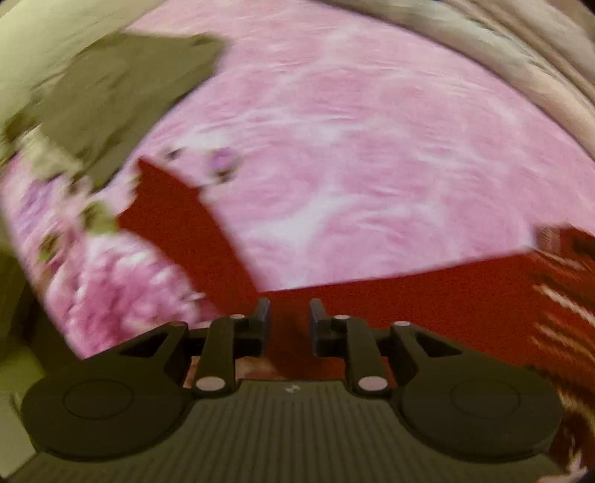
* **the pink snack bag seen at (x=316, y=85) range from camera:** Not in the image
* **Euclidean the surface at (x=319, y=46)–the surface at (x=101, y=86):** 14.0 inches
* **pink bed (x, y):** (x=372, y=130)
